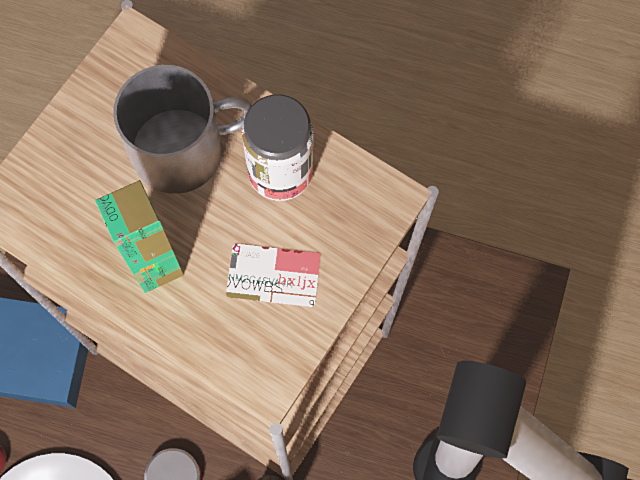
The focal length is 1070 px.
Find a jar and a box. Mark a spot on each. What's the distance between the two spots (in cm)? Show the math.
Jar: at (278, 147), depth ~ 94.9 cm
Box: at (139, 236), depth ~ 88.3 cm
Offset across the image ~ 13.7 cm
Depth offset = 94.9 - 88.3 = 6.6 cm
Straight-line distance = sqrt(offset across the image**2 + depth offset**2) = sqrt(13.7**2 + 6.6**2) = 15.2 cm
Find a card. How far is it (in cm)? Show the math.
Position in the image: (273, 275)
Opposite edges: (229, 270), (317, 280)
Apparent size = sqrt((317 - 229)**2 + (280 - 270)**2) = 89 px
True size ~ 8.5 cm
Distance = focal length * true size / apparent size = 1070 * 8.5 / 89 = 102.2 cm
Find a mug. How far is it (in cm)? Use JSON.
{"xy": [171, 125], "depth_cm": 108.1}
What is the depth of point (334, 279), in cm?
104.1
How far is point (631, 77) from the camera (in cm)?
254.3
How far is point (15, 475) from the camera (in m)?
1.658
